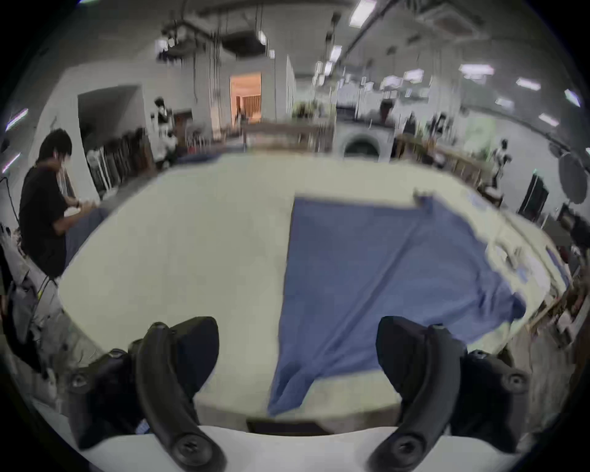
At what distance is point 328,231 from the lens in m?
0.398

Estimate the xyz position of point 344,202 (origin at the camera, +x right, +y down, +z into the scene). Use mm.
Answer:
(146, -103, 507)

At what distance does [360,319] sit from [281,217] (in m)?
0.294

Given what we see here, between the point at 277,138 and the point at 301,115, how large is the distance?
985 millimetres

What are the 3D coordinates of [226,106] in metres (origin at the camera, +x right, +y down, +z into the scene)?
(-2.416, -4.590, 4.781)

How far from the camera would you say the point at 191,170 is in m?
0.715

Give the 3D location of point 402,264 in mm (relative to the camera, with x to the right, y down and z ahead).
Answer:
(228, 59, 326)

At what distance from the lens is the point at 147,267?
0.936 ft

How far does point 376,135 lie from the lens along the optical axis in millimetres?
1323

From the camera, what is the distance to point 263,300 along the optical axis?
261mm

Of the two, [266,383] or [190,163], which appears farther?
[190,163]

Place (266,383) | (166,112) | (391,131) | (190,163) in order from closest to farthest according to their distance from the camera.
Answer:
1. (266,383)
2. (190,163)
3. (391,131)
4. (166,112)

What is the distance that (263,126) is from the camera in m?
1.387

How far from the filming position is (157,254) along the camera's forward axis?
31.4cm

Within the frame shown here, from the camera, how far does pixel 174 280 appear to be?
0.274 meters

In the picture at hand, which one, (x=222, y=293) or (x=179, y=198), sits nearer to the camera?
(x=222, y=293)

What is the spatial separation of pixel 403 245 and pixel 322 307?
0.847 feet

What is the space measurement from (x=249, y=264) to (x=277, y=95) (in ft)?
21.517

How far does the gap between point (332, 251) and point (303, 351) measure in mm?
206

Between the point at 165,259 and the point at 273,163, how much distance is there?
2.115 ft

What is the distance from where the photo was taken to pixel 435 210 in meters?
0.485

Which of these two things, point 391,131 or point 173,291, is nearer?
point 173,291

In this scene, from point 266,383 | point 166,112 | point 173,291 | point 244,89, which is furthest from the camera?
point 244,89
